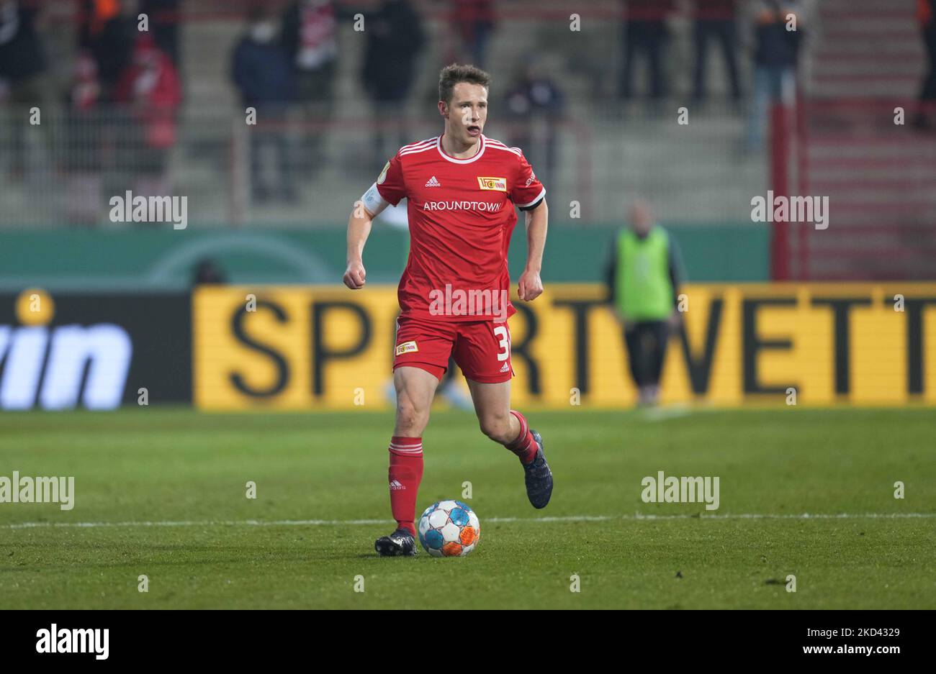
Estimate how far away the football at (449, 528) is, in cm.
745.7
